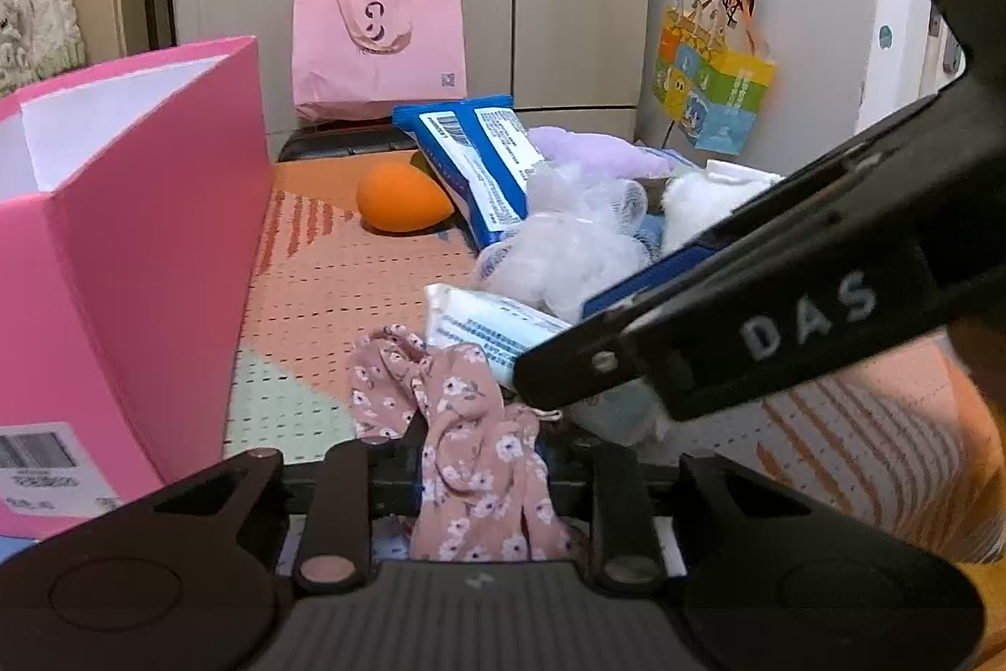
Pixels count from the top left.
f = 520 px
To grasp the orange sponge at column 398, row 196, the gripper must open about 4.4 cm.
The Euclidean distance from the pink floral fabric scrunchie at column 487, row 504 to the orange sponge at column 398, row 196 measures 20.5 cm.
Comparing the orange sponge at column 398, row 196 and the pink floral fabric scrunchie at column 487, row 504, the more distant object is the orange sponge.
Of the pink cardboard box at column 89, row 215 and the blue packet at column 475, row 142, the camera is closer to the pink cardboard box.
